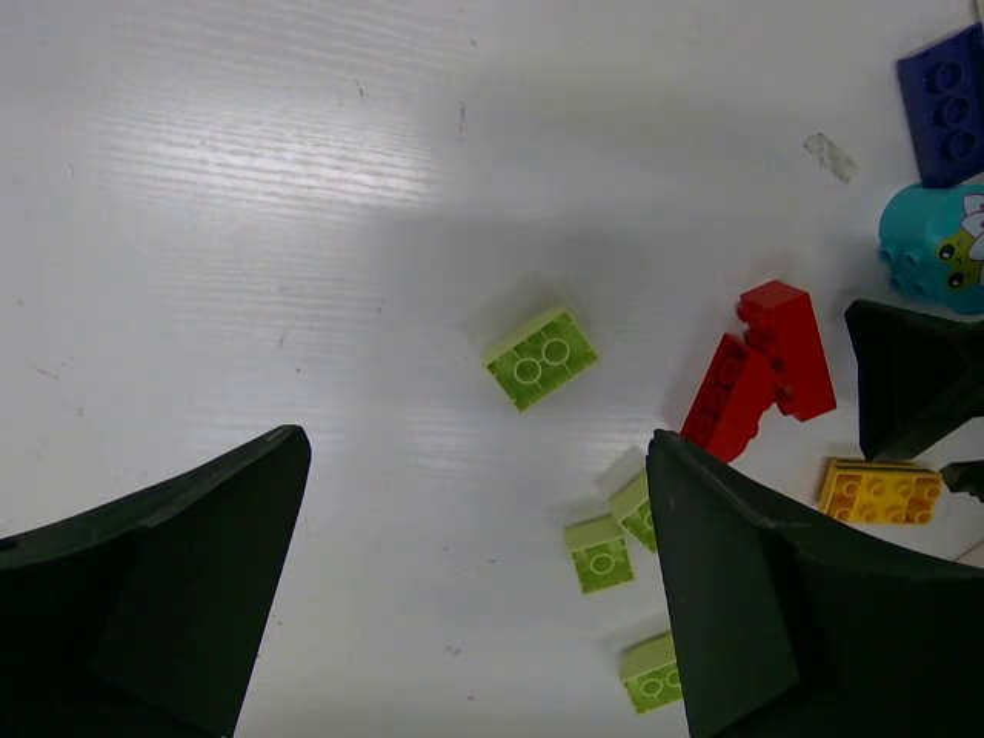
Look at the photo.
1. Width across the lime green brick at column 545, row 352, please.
Approximately 4.5 cm.
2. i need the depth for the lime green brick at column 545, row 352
Approximately 28.8 cm.
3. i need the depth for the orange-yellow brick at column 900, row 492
Approximately 32.6 cm.
